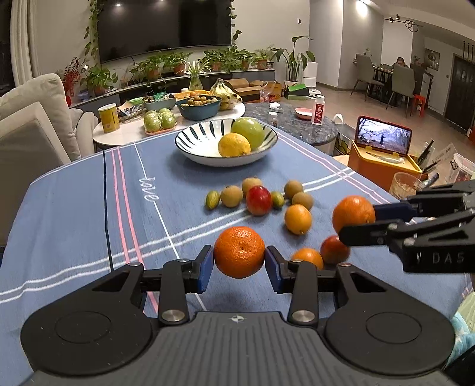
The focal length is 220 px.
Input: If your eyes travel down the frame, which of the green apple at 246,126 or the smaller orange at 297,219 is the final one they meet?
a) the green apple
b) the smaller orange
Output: b) the smaller orange
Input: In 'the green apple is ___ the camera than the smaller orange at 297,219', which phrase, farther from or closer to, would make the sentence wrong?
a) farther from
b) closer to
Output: b) closer to
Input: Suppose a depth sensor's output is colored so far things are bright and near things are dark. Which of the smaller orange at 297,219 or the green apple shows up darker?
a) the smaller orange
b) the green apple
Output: a) the smaller orange
